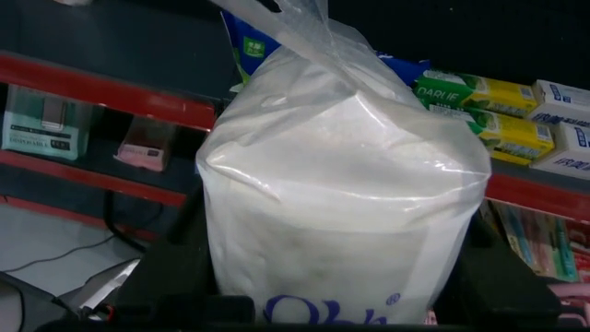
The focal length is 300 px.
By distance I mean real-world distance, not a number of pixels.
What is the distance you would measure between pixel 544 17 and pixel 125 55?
66.3cm

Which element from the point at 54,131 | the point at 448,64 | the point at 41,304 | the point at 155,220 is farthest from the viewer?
the point at 155,220

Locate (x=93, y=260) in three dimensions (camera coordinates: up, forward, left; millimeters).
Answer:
(-374, 1205, 777)

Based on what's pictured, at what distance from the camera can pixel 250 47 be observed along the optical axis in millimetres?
305

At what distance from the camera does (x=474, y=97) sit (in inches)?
15.00

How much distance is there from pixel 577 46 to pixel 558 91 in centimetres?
20.9

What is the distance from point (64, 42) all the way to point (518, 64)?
68.4cm

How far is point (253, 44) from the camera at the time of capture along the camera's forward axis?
0.303 meters

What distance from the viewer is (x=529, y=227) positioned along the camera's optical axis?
75.8 cm

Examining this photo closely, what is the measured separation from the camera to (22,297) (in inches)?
13.37

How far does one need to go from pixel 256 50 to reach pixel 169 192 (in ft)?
1.892

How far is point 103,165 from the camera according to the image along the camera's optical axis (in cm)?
79.0

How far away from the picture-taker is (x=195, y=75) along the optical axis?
415 mm

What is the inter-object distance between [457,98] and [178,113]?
364mm

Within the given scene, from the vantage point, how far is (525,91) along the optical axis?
0.386 meters

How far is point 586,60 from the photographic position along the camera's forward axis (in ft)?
1.618

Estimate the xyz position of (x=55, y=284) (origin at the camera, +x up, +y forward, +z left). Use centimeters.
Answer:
(-45.6, 117.5, 90.1)

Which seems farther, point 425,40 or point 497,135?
point 425,40

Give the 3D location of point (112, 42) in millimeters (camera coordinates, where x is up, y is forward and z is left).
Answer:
(173, 427, 250)

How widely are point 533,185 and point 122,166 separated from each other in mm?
850

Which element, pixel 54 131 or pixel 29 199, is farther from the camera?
pixel 29 199

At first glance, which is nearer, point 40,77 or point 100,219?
point 40,77

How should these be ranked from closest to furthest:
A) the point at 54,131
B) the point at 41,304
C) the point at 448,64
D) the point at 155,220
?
the point at 41,304, the point at 448,64, the point at 54,131, the point at 155,220
